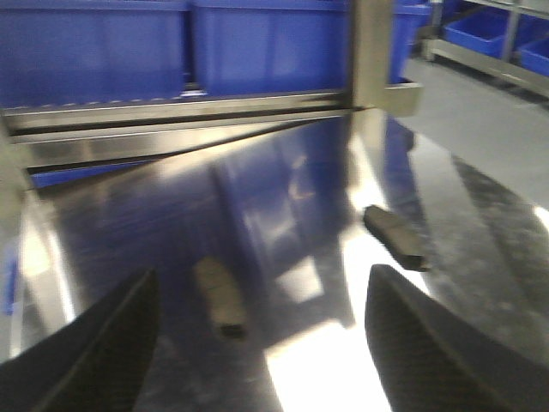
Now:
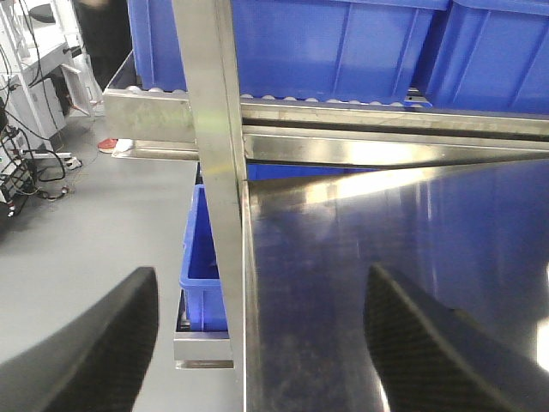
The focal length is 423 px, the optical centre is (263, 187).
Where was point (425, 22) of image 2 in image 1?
[175, 23]
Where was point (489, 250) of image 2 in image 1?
[240, 203]
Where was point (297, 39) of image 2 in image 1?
[60, 49]
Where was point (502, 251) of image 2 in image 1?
[249, 202]
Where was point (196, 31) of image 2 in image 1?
out of view
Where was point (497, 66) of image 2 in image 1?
[247, 55]
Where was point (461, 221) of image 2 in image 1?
[222, 185]
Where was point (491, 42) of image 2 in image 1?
[235, 35]
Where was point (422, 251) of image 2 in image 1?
[187, 215]
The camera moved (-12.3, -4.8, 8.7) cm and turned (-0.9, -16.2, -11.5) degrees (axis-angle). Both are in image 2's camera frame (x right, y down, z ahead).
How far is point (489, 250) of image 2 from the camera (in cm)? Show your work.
Match in image 1: (240, 203)
Lens distortion: small
With the camera's turn undone = (240, 203) rotated by (0.9, 16.2, 11.5) degrees = (358, 204)
Parallax in x = 358 - 489 = -131 px
Pixels from centre = 358 - 263 = 95 px
Depth = (focal length * move right - pixels from centre * move ahead) / parallax = (423 * (-12.3) - 95 * 8.7) / (-131) = (-5202.9 - 826.5) / (-131) = -6029.4 / (-131) = 46.0 cm
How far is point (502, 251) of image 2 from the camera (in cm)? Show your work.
Match in image 1: (249, 202)
Lens distortion: small
With the camera's turn undone = (249, 202) rotated by (0.9, 16.2, 11.5) degrees = (368, 205)
Parallax in x = 368 - 502 = -134 px
Pixels from centre = 368 - 263 = 105 px
Depth = (focal length * move right - pixels from centre * move ahead) / parallax = (423 * (-12.3) - 105 * 8.7) / (-134) = (-5202.9 - 913.5) / (-134) = -6116.4 / (-134) = 45.6 cm
